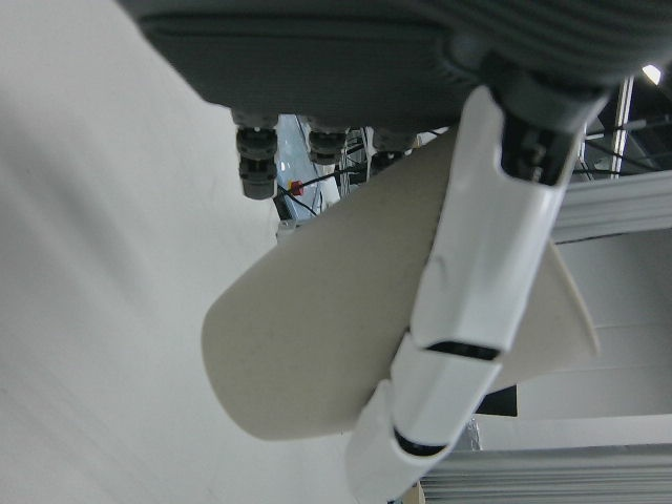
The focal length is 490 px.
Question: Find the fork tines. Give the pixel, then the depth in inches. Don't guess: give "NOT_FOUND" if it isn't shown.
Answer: NOT_FOUND

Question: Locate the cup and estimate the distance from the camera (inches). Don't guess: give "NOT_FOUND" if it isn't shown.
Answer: x=314, y=345, 4.6 inches

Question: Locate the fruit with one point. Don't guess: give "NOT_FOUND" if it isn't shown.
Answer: NOT_FOUND

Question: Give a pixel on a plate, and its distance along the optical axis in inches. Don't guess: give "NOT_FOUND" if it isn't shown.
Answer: NOT_FOUND

